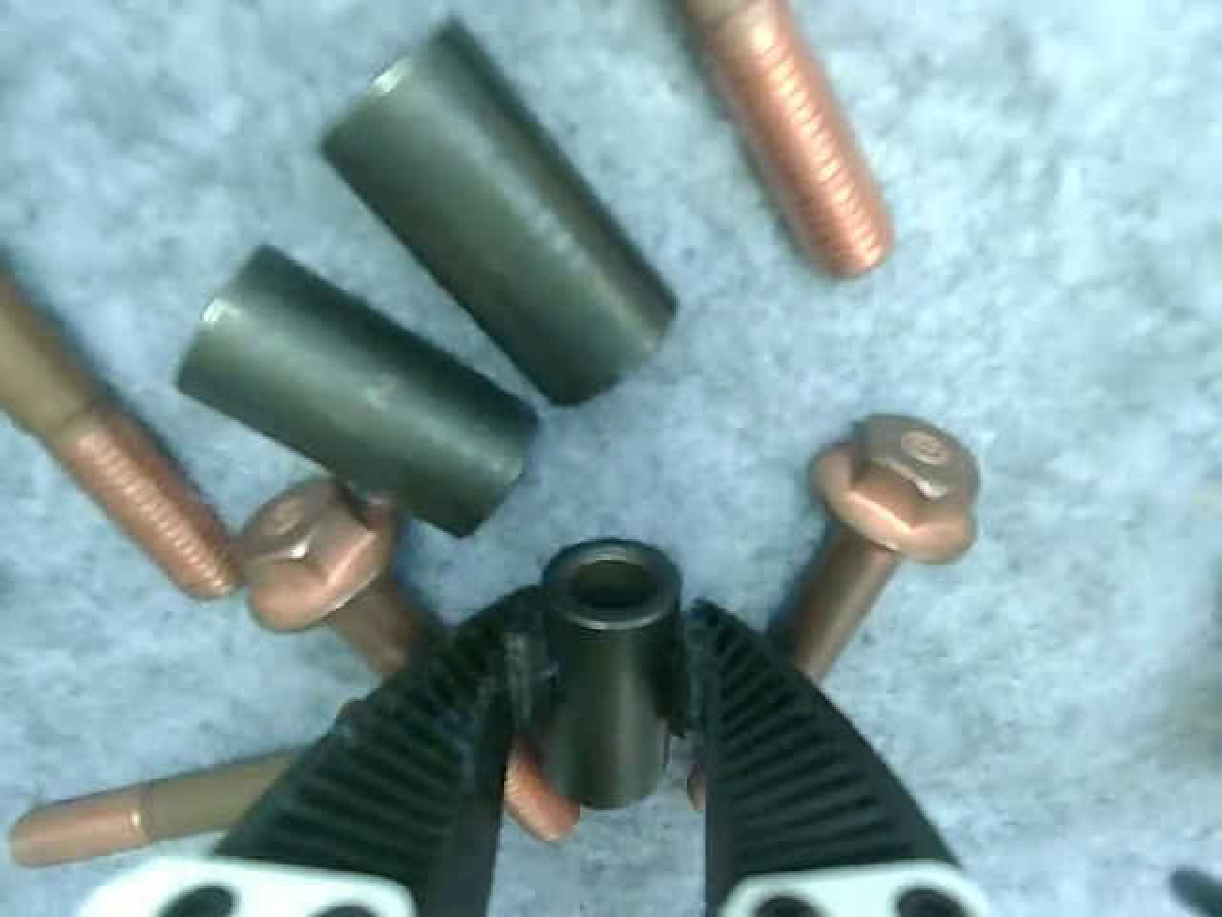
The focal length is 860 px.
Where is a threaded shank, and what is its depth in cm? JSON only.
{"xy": [793, 125], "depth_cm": 8.0}
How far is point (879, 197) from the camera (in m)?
0.087
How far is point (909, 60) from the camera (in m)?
0.084
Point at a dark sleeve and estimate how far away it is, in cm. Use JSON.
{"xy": [611, 698], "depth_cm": 10.8}
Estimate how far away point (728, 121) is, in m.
0.086
